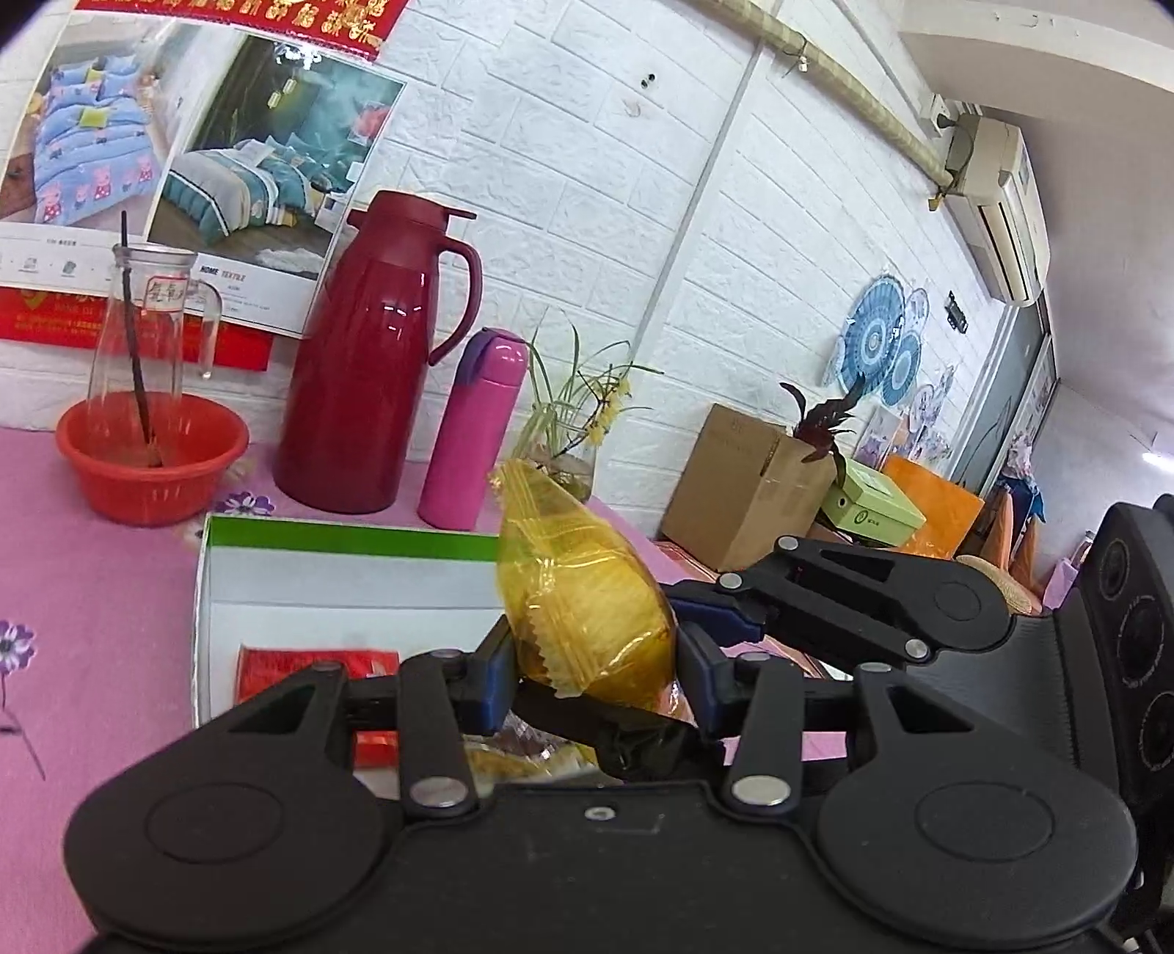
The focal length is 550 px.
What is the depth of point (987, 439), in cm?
215.0
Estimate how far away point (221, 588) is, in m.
0.292
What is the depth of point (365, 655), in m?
0.287
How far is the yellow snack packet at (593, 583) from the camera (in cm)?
12.9
